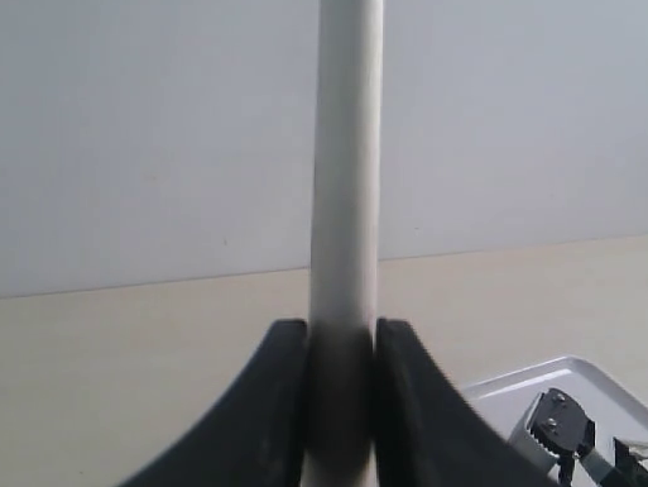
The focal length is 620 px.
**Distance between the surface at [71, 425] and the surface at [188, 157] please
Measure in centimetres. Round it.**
Approx. 26 cm.

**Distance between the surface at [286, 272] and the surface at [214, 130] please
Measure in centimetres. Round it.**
Approx. 20 cm.

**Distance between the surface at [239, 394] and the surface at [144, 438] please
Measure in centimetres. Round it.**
Approx. 46 cm.

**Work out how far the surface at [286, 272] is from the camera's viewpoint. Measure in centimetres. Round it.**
Approx. 74 cm.

